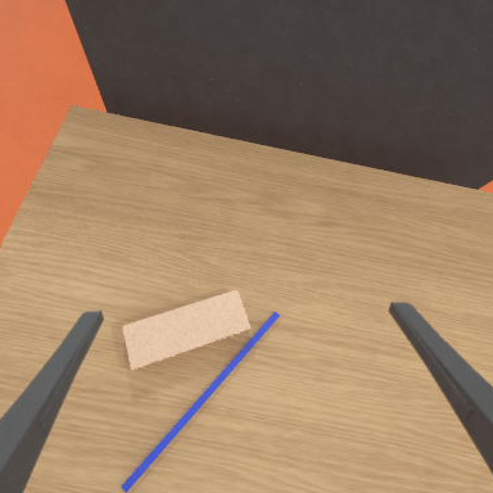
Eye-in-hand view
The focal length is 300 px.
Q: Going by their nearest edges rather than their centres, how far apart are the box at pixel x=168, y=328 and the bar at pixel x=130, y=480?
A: Roughly 0.4 in
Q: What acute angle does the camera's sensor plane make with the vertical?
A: Roughly 67°
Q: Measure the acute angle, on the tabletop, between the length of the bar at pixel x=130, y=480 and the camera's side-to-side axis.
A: Roughly 48°
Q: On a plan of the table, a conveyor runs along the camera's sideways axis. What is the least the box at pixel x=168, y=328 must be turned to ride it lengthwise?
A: Roughly 20°
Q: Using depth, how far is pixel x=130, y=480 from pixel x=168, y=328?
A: Roughly 6.6 in
